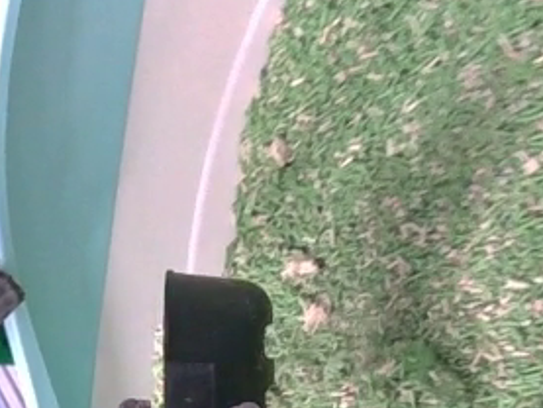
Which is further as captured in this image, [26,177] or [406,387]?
[406,387]

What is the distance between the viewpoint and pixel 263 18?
0.361m

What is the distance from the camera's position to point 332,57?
1.142 ft

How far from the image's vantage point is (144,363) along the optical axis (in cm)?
39.5

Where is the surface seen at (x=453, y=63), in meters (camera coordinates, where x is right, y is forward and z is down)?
(0.063, 0.313, -0.048)

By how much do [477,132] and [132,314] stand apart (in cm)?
17.1

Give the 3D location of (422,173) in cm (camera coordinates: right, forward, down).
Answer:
(5.5, 32.4, -1.0)

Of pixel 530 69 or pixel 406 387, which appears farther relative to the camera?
pixel 406 387

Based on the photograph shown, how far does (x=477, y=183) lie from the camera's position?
307mm

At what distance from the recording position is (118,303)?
373 mm

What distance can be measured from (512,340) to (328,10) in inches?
5.75

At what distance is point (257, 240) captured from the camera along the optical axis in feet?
1.250

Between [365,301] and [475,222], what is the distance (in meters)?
0.059

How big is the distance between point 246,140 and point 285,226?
0.041m

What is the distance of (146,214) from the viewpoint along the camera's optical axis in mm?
366

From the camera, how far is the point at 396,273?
1.096 feet

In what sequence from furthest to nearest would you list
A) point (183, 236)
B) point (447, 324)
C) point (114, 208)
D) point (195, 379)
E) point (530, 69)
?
point (183, 236) > point (114, 208) > point (447, 324) > point (530, 69) > point (195, 379)

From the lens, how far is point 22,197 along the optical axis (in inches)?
11.89

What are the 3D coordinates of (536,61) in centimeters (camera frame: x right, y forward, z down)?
(8.4, 28.8, -4.5)

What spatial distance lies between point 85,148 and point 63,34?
4.7cm

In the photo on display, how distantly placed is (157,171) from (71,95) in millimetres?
62

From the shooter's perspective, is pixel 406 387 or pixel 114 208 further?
pixel 114 208

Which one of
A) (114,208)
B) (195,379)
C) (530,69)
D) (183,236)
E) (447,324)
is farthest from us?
(183,236)
